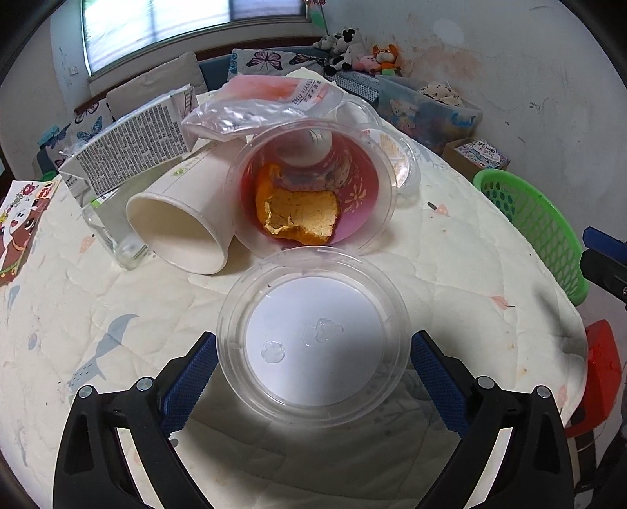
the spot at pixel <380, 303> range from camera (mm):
133
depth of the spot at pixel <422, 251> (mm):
158
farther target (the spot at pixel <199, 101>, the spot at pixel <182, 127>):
spot at pixel <199, 101>
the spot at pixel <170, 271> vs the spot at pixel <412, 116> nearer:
spot at pixel <170, 271>
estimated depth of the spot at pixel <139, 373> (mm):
106
